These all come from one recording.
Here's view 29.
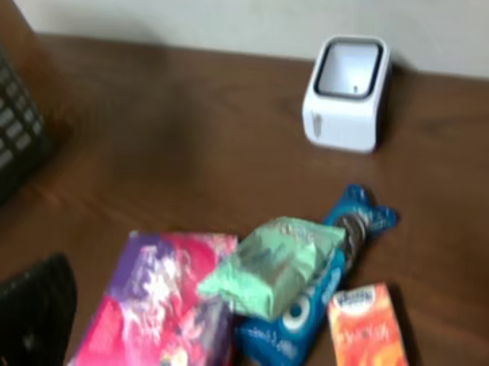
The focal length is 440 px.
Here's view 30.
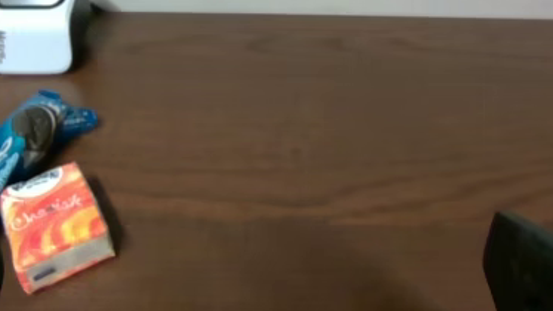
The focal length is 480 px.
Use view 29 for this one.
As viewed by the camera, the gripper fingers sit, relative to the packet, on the left.
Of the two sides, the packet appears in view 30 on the left.
